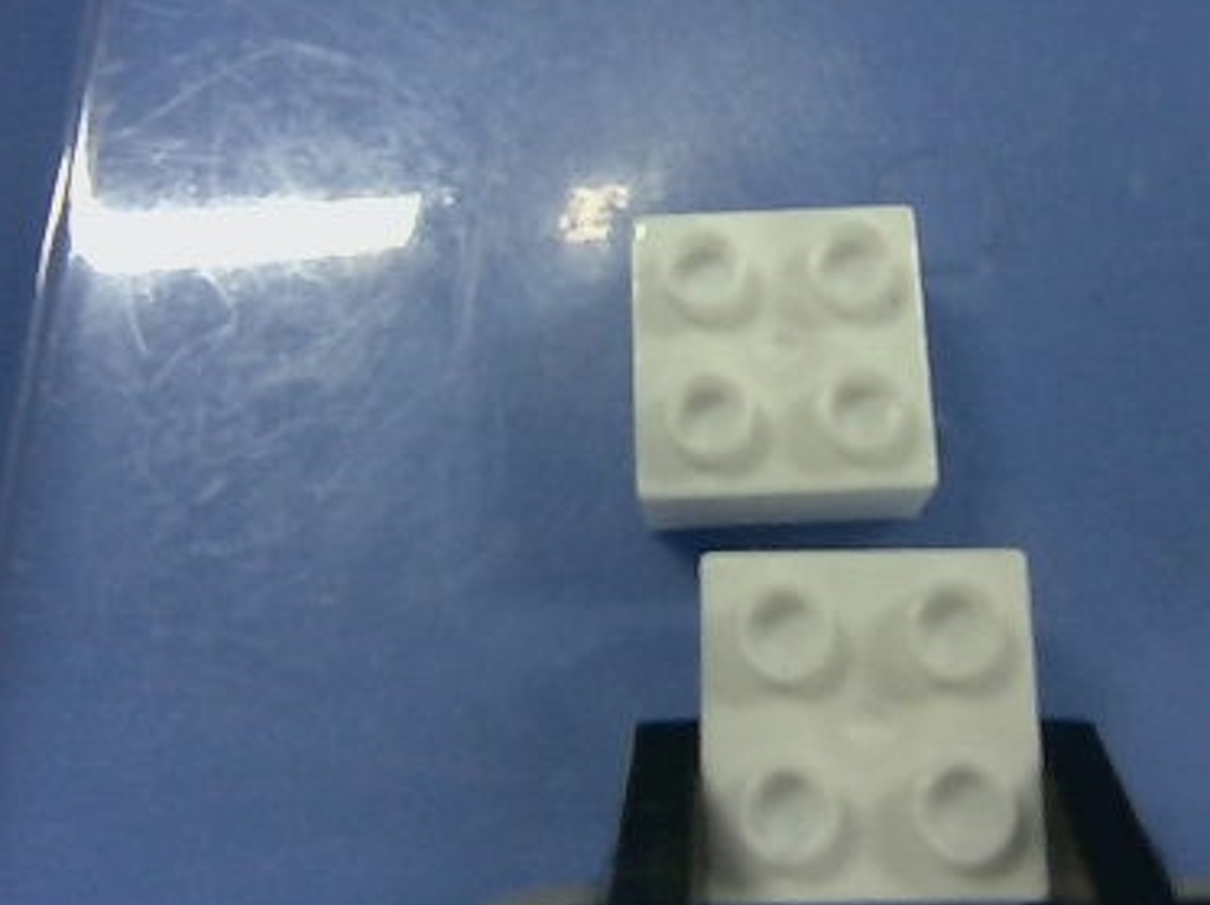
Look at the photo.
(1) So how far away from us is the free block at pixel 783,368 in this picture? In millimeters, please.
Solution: Its depth is about 160 millimeters.
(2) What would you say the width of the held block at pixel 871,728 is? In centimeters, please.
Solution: Roughly 3.2 centimeters.
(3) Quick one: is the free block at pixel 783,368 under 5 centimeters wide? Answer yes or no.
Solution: yes
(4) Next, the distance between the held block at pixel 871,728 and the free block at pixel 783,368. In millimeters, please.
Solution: The distance is about 38 millimeters.
